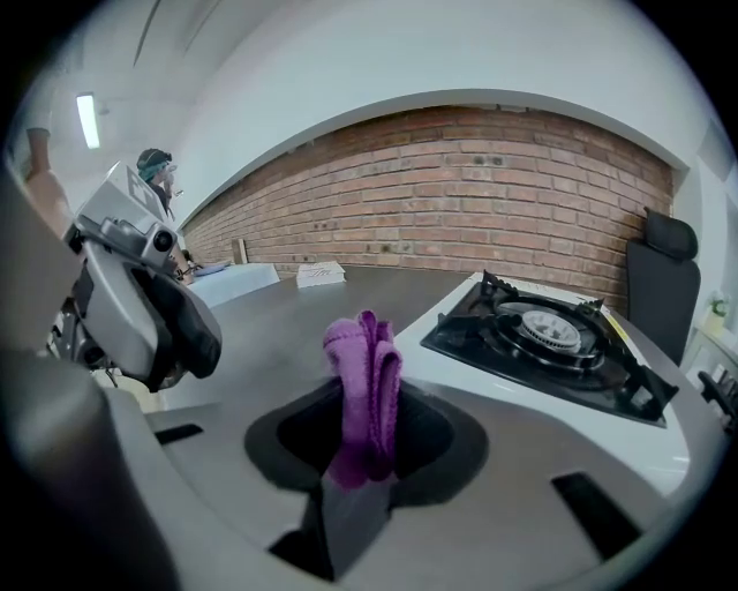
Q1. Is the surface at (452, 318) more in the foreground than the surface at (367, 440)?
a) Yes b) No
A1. b) No

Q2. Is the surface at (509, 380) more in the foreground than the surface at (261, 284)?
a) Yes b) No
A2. a) Yes

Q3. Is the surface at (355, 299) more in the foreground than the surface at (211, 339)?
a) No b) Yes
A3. a) No

